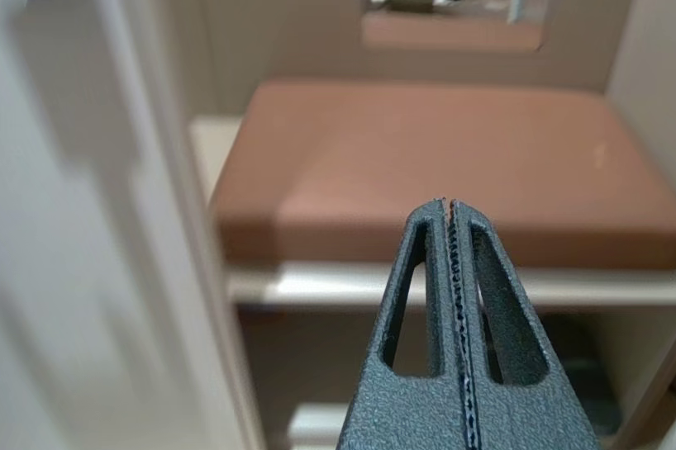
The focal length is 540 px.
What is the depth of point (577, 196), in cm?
79.1
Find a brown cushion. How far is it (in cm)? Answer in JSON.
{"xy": [354, 148], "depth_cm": 86.5}
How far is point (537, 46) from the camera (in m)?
1.048
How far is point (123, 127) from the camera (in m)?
0.475
